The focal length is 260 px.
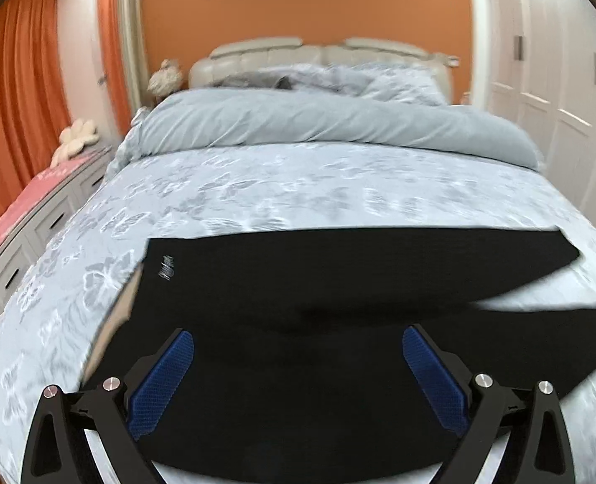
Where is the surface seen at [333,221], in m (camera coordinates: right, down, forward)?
(0.061, -0.036, 0.445)

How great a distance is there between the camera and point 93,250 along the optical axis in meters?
0.417

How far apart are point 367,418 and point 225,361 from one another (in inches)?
5.93

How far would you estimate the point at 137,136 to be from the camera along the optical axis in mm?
802

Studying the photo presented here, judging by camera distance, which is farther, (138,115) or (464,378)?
(138,115)

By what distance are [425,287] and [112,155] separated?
6.856 ft

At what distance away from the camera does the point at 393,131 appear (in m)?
0.753

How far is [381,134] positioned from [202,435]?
2.862ft

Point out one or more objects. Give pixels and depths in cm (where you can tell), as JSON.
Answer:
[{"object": "rolled grey duvet", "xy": [319, 123], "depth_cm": 78.4}, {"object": "drawer bench", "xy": [14, 240]}, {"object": "bed", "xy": [298, 190], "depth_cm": 54.0}, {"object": "small white logo", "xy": [167, 269], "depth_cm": 35.3}]

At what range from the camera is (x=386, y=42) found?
4.335 feet

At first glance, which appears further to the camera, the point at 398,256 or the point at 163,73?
the point at 163,73

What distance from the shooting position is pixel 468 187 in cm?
55.3

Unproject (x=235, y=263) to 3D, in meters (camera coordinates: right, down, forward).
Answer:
(-0.087, 0.030, 0.350)

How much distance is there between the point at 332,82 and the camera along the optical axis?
1082 mm

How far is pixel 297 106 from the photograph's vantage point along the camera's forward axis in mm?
808

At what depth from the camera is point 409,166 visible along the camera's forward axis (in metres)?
0.644

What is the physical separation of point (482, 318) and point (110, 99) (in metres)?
2.155

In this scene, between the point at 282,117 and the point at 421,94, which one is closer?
the point at 282,117
